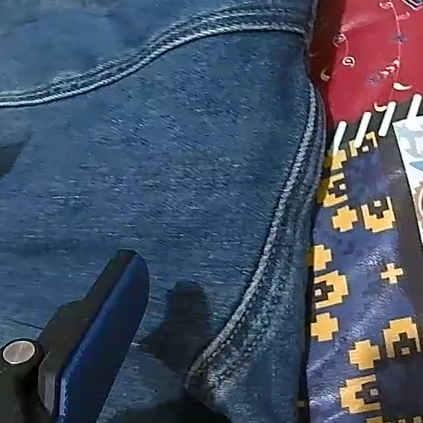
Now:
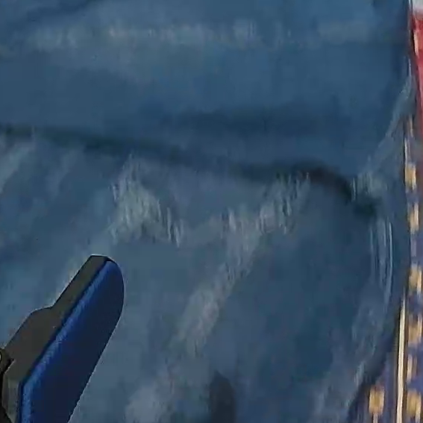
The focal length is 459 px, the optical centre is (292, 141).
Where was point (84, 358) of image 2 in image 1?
on the gripper
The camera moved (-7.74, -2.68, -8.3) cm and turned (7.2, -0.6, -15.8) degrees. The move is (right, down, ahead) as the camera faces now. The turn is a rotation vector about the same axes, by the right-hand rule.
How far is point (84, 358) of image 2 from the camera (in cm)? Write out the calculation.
In image 1: it moves with the camera, so can't triangulate
Depth by eye ≈ 8.1 cm
